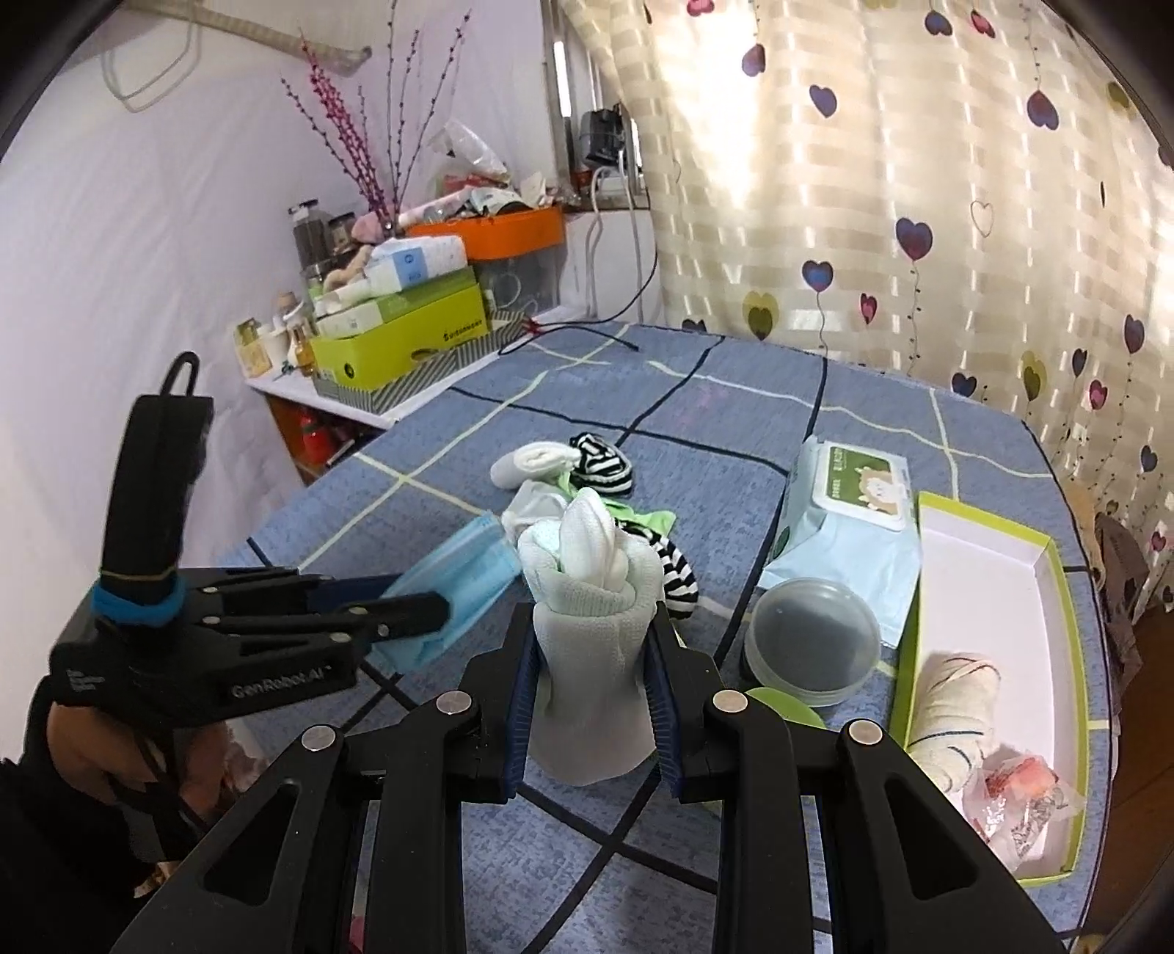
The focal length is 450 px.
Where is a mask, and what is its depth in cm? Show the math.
Position in the image: (456, 580)
Endpoints: (413, 565), (471, 628)
Apparent span = √((471 - 413)² + (628 - 565)²) = 86 px
True span ≈ 4.1 cm
Distance = focal length × true span / apparent span = 450 × 4.1 / 86 = 21.5 cm
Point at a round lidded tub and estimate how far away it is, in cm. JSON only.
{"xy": [811, 639], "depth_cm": 19.1}
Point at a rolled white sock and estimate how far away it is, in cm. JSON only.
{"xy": [591, 588], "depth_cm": 10.8}
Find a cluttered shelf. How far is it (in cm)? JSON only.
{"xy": [397, 346], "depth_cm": 60.5}
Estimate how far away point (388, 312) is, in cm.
57.4
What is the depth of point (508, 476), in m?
0.359
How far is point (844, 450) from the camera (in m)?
0.289
